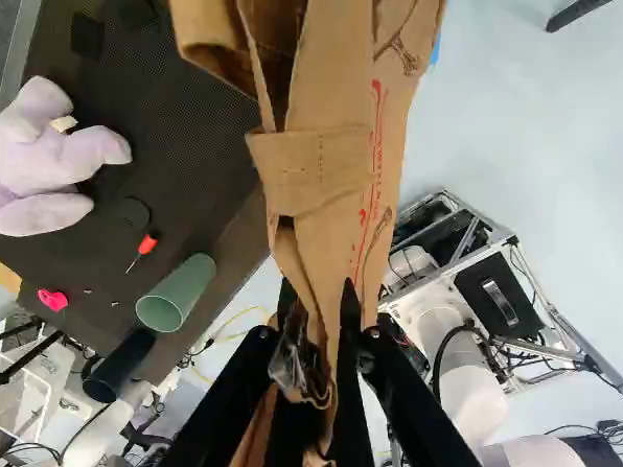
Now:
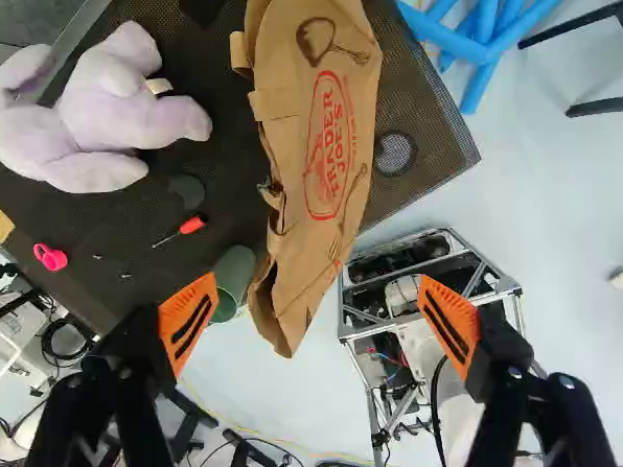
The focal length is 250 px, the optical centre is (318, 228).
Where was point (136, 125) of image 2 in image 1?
[53, 164]
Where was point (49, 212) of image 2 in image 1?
[41, 260]
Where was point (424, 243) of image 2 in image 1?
[422, 213]
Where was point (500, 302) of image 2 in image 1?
[499, 254]
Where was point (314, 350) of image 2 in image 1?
hidden
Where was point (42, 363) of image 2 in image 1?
[86, 397]
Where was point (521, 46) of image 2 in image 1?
out of view
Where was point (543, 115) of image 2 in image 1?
[518, 39]
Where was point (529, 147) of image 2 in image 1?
[513, 79]
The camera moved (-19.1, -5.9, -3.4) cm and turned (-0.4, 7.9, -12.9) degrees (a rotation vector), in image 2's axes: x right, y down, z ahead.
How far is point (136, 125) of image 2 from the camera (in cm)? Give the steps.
Match in image 1: (53, 164)
Lens distortion: too large to triangulate
Estimated depth: about 38.7 cm
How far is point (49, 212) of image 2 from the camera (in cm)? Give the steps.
Match in image 1: (41, 260)
Lens distortion: too large to triangulate
Estimated depth: about 58.7 cm
